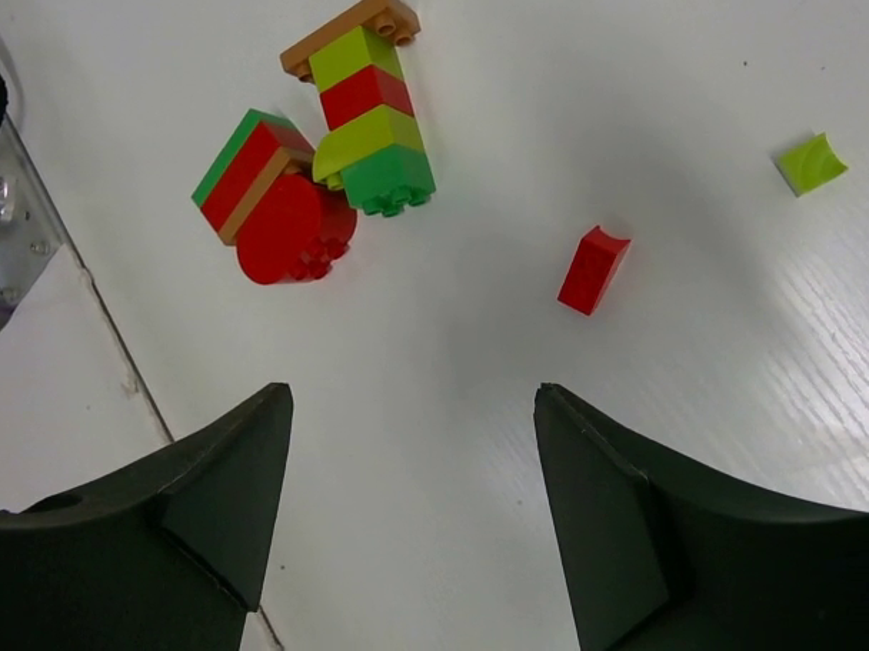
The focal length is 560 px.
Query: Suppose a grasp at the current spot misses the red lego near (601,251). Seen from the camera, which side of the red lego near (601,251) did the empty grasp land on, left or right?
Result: left
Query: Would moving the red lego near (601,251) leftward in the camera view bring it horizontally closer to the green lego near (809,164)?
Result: no
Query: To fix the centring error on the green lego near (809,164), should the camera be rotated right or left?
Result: right
